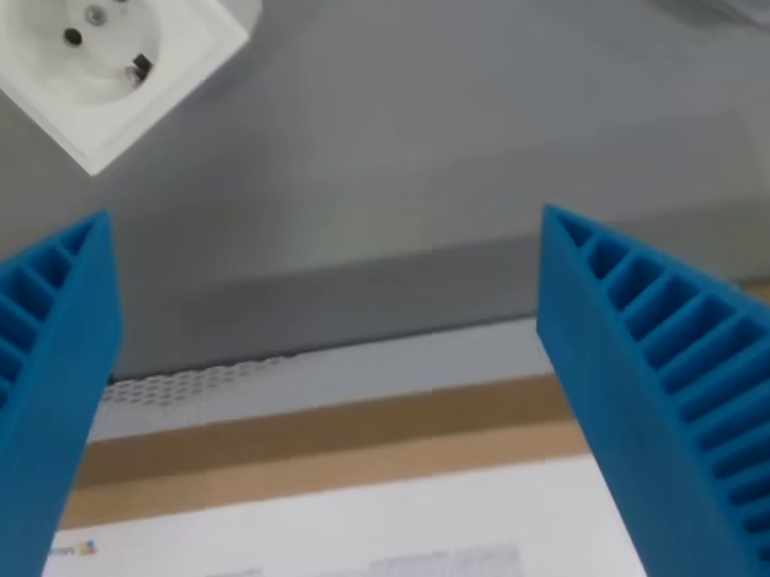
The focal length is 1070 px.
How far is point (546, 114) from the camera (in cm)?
33.8
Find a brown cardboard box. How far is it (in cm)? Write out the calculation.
Pixel: (402, 438)
Edge pixels: (313, 411), (324, 490)
Span in pixels = √((324 − 313)² + (490 − 411)²) = 80 px
True span ≈ 2.6 cm
Distance = focal length × true span ÷ span in pixels = 1070 × 2.6 ÷ 80 = 34.8 cm
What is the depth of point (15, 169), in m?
0.346
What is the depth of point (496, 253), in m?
0.359
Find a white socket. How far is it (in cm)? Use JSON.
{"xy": [96, 39], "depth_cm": 29.5}
